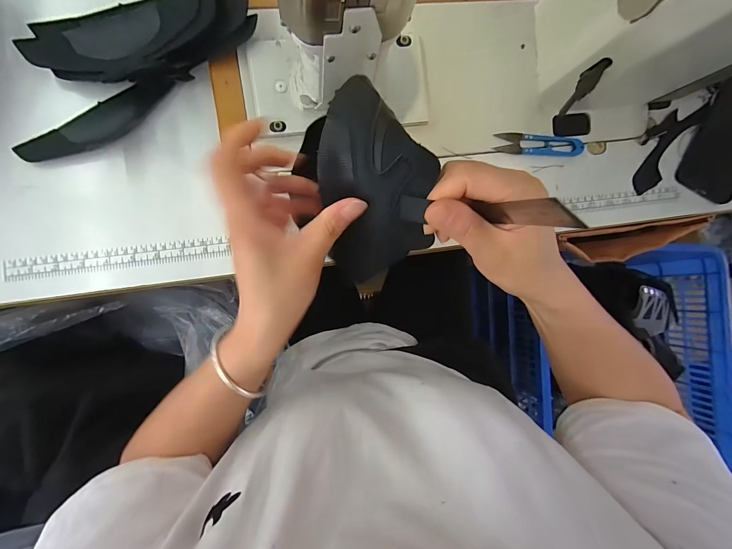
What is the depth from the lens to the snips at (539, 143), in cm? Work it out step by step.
Opposite edges: (493, 136), (583, 141)
Physical size across the view ≈ 11.7 cm
Apparent size = sqrt((583 - 493)^2 + (141 - 136)^2) = 90 px
Focal length ≈ 310 px
Distance from the camera = focal length * physical size / apparent size = 310 * 11.7 / 90 = 40.3 cm
